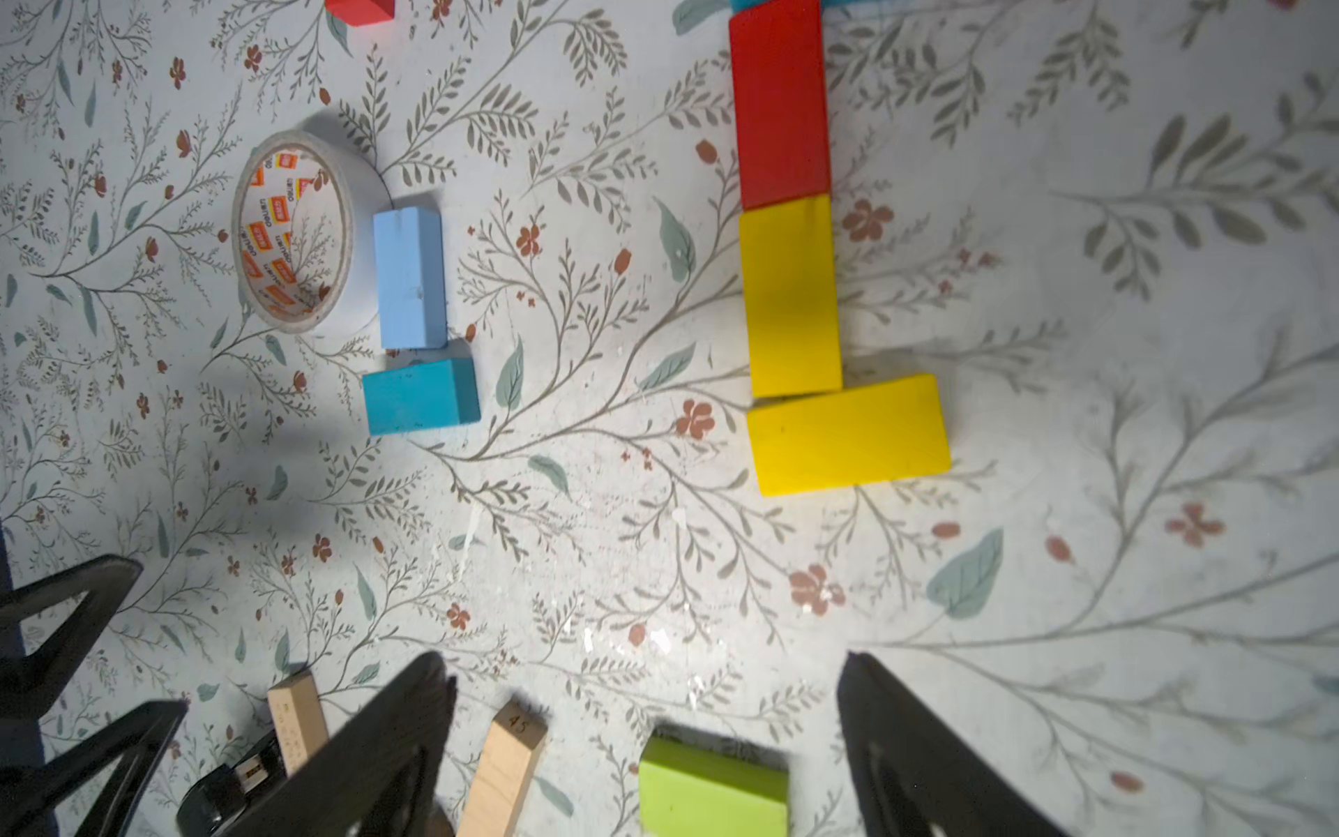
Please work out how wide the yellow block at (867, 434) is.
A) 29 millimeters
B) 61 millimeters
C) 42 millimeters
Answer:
A) 29 millimeters
